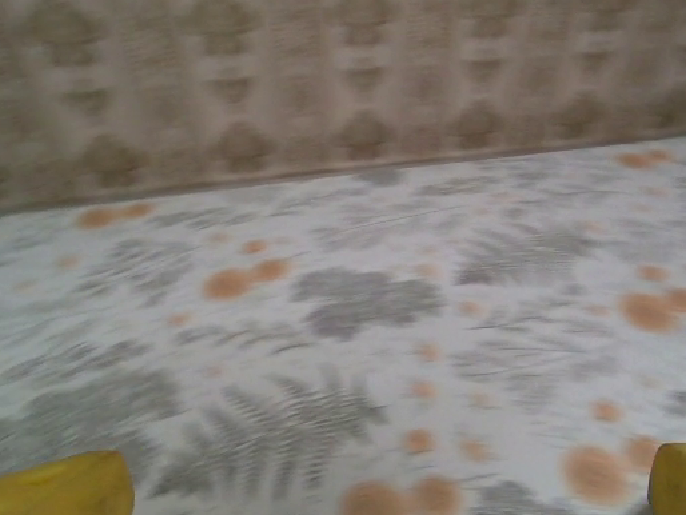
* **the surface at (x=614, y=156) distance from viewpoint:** 62.4 cm
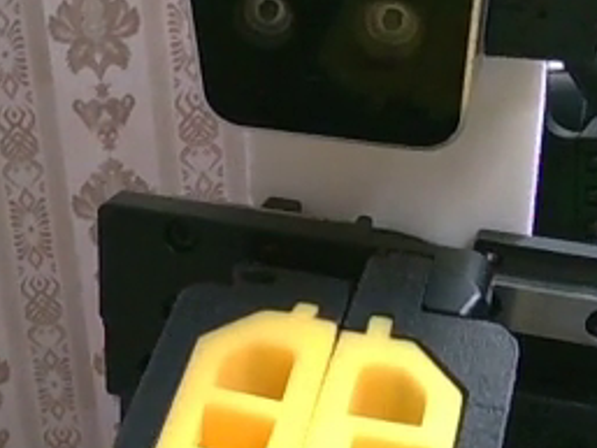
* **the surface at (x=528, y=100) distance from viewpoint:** 15.1 cm
